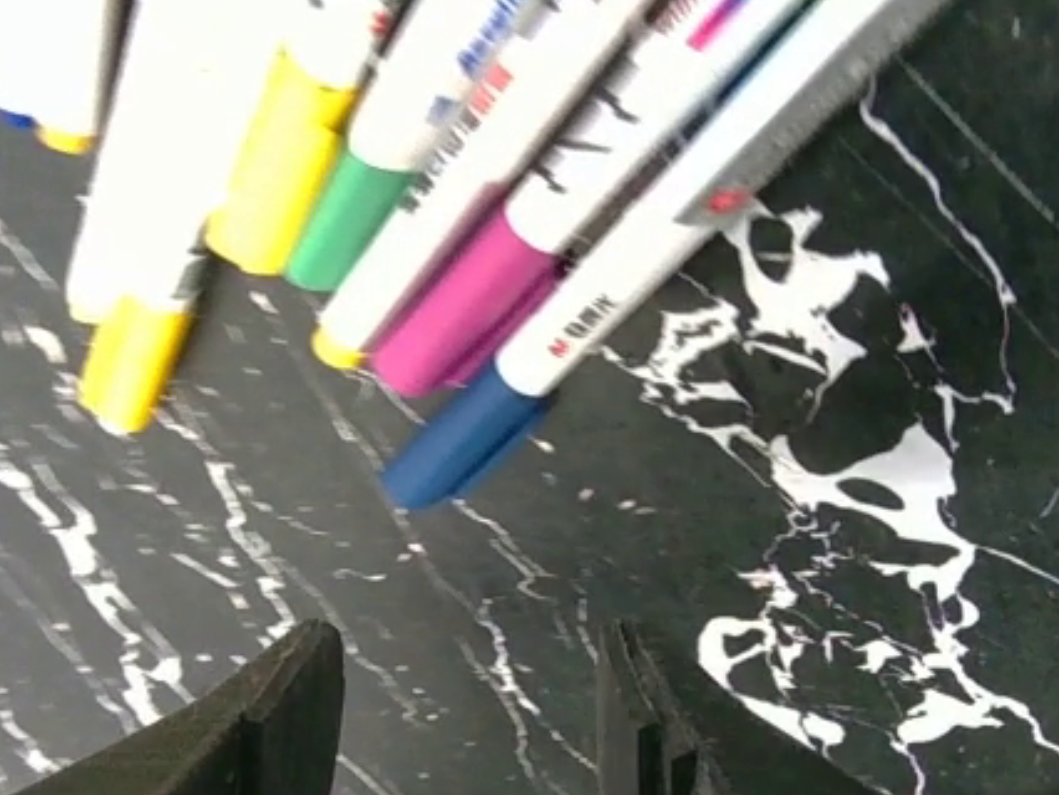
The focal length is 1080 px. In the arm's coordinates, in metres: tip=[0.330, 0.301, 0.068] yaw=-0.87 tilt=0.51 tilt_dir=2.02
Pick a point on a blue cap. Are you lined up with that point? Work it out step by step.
Blue cap: pixel (490, 416)
Where the gripper would land: (616, 440)
Gap right in the image: about -0.018 m
Gap up in the image: about 0.006 m
Image right, in the arm's axes = (cos(yaw), sin(yaw)) = (cos(-0.87), sin(-0.87)) = (0.645, -0.764)
Image up, in the arm's axes = (-sin(yaw), cos(yaw)) = (0.764, 0.645)
Move = gap right * image right + gap up * image up = -0.018 * (0.645, -0.764) + 0.006 * (0.764, 0.645) = (-0.007, 0.018) m
Target = tip + move = (0.330, 0.301) + (-0.007, 0.018) = (0.323, 0.319) m
Length of the move = sqrt((-0.007)^2 + 0.018^2) = 0.019 m
Lined up (within 0.02 m)? 0.019 < 0.02, so yes
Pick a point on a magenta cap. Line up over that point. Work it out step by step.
Magenta cap: pixel (461, 316)
Where the gripper would land: (616, 440)
Gap right in the image: about -0.023 m
Gap up in the image: about 0.024 m
Image right, in the arm's axes = (cos(yaw), sin(yaw)) = (cos(-0.87), sin(-0.87)) = (0.645, -0.764)
Image up, in the arm's axes = (-sin(yaw), cos(yaw)) = (0.764, 0.645)
Move = gap right * image right + gap up * image up = -0.023 * (0.645, -0.764) + 0.024 * (0.764, 0.645) = (0.004, 0.033) m
Target = tip + move = (0.330, 0.301) + (0.004, 0.033) = (0.334, 0.334) m
Length of the move = sqrt(0.004^2 + 0.033^2) = 0.033 m
Lined up before moving (within 0.02 m)? 0.033 >= 0.02, so no
